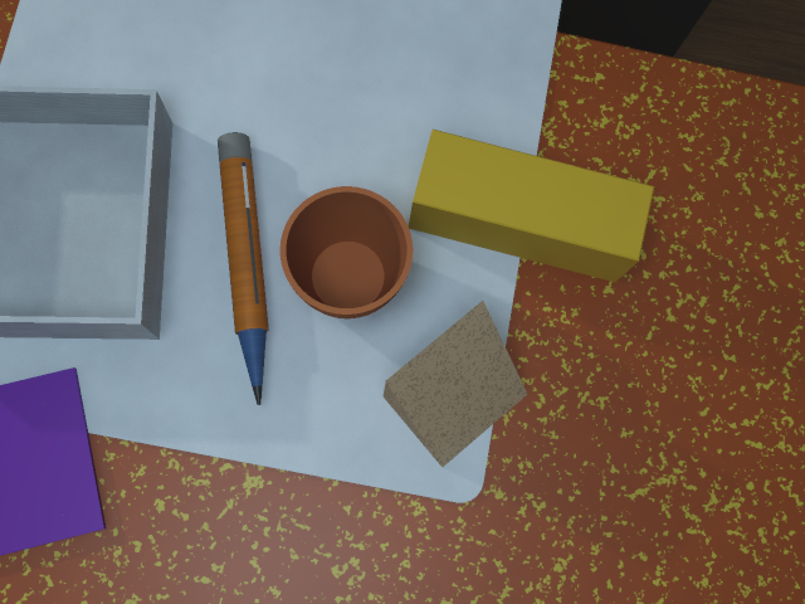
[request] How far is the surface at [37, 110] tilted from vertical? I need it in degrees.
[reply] ~0 degrees
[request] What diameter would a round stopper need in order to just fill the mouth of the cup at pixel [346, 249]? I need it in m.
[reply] ~0.059 m
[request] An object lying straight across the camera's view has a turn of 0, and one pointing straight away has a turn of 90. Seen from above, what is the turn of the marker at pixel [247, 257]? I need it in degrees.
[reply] ~83 degrees
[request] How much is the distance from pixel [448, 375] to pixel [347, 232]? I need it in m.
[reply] ~0.101 m
